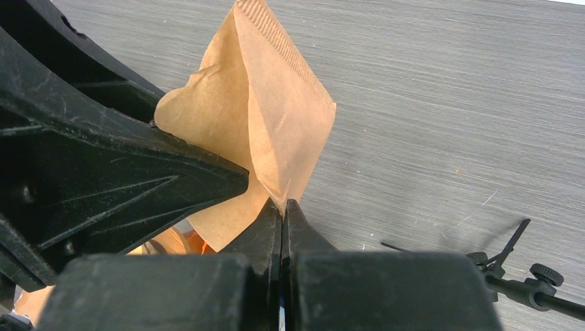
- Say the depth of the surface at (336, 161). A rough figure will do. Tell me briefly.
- The estimated depth of the surface at (336, 161) from the camera is 45 cm.
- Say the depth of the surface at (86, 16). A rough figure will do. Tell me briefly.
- The estimated depth of the surface at (86, 16) from the camera is 58 cm.
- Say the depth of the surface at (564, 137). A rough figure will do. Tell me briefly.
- The estimated depth of the surface at (564, 137) from the camera is 40 cm.
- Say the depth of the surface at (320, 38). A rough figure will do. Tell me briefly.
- The estimated depth of the surface at (320, 38) from the camera is 49 cm.
